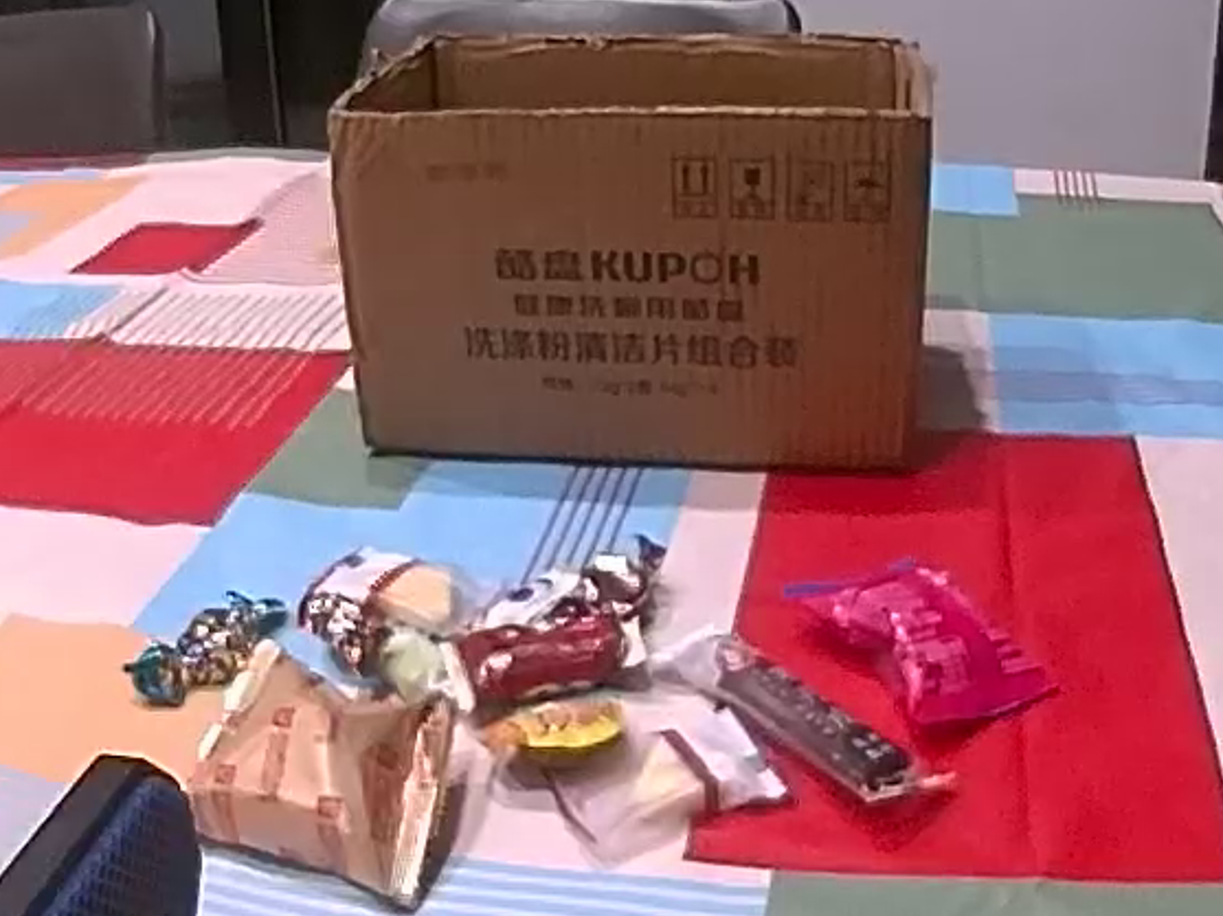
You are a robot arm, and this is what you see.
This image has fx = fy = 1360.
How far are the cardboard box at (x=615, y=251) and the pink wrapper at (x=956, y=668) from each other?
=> 20.7 cm.
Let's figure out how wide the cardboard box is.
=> 23.0 cm.
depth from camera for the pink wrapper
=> 41.4 cm.
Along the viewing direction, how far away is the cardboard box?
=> 51.6 cm.
